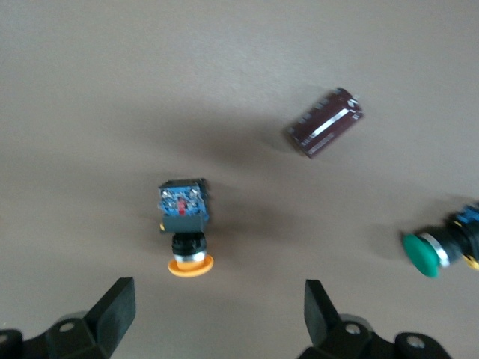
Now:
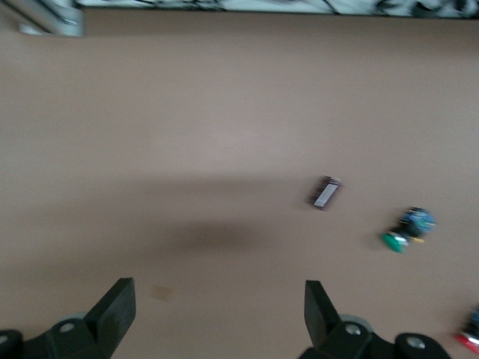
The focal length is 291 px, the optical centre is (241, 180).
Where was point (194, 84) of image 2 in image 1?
out of view
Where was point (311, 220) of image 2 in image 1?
[284, 170]
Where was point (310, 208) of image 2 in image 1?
[288, 147]
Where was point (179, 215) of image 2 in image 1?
[36, 92]
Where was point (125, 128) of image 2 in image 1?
out of view
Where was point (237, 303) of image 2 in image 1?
[118, 275]
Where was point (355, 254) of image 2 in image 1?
[345, 254]
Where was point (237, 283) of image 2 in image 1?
[124, 244]
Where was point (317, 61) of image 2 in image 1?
out of view
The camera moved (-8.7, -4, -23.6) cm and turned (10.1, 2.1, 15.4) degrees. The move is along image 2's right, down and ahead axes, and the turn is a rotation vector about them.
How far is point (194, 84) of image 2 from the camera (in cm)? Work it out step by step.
Same point in image 1: out of view, so can't triangulate
Depth by eye ≈ 45.8 cm
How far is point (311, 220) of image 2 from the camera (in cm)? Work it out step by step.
Same point in image 1: (284, 170)
Lens distortion: small
Corrected for the turn = (284, 170) rotated by (-10.1, -2.1, -15.4) degrees = (276, 211)
Shift in x = 276 - 311 = -35 px
Pixels from centre = 276 - 241 = 35 px
Depth = (focal length * move right - pixels from centre * move ahead) / shift = (291 * (-8.7) - 35 * (-23.6)) / (-35) = (-2531.7 - (-826)) / (-35) = -1705.7 / (-35) = 48.7 cm
